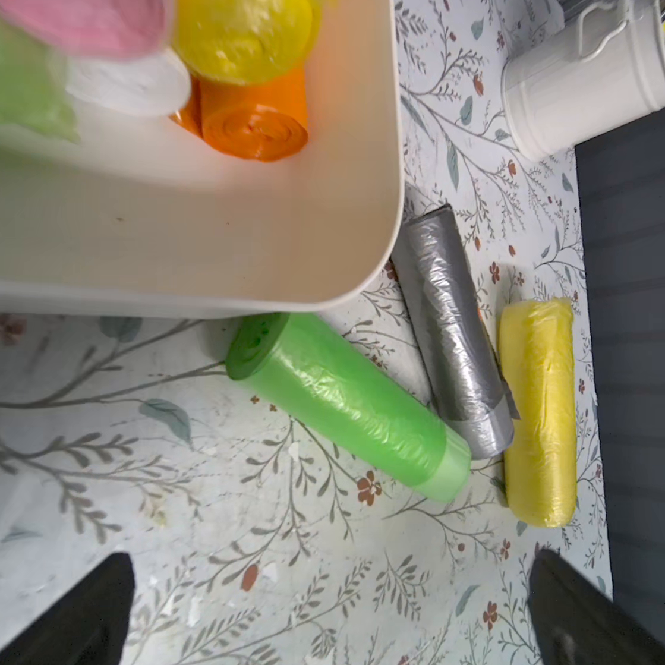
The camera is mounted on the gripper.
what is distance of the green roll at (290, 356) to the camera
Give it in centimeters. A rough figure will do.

15

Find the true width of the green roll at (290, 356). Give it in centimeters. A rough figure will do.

4

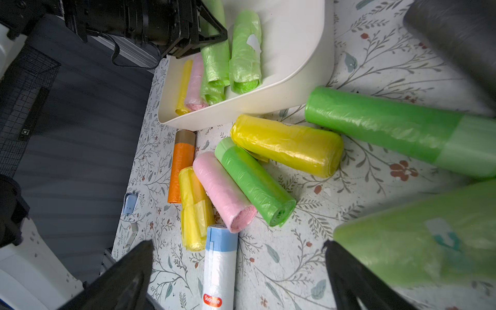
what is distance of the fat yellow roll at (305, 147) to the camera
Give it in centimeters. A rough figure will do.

19

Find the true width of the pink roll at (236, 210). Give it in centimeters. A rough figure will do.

4

